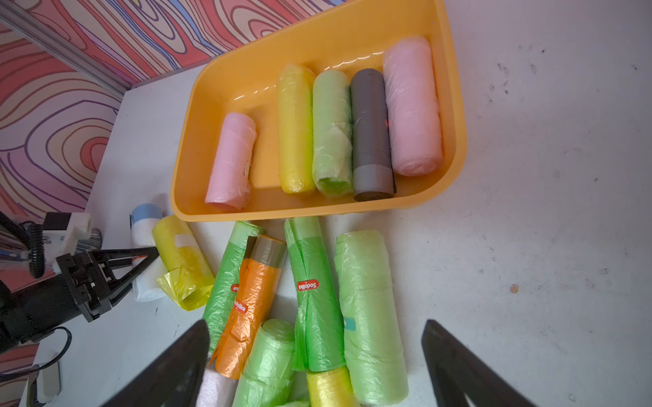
Query: Do we move right or left to line up with the pink roll at (413, 106)?
(a) right
(b) left
Result: a
Query: If the hand keeps moving straight where it points, how far until the fingertips are level with the pink roll at (413, 106)?
(a) 449 mm
(b) 198 mm
(c) 298 mm
Result: b
Query: can u tell if the shallow orange-yellow plastic storage box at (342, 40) is left or right of gripper
(a) right
(b) left
Result: a
Query: What left-right and up-down translation of the end effector aligns it with the green roll at (374, 356), leaving depth alone?
(a) right: 51 mm, then down: 111 mm
(b) left: 51 mm, then up: 111 mm
(c) right: 51 mm, then up: 111 mm
(d) left: 51 mm, then down: 111 mm
Result: a
Query: In the wrist-mounted camera's frame, is an up or a down shift needed to point at the pink roll at (413, 106)?
(a) up
(b) down
Result: a
